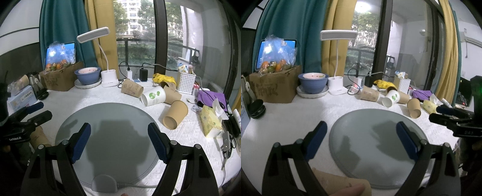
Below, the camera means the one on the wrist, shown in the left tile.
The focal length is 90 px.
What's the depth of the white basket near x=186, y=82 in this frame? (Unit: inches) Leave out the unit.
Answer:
15.5
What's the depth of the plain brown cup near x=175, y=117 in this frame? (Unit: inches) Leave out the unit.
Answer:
8.6
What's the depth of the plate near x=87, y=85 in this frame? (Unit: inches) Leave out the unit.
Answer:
19.5
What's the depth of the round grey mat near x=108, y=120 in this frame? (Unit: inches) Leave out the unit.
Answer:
11.5
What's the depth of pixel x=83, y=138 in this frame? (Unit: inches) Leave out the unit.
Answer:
3.4
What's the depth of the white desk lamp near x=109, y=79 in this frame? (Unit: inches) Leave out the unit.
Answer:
21.5
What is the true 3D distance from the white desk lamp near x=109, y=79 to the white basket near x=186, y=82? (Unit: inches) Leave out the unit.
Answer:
17.4
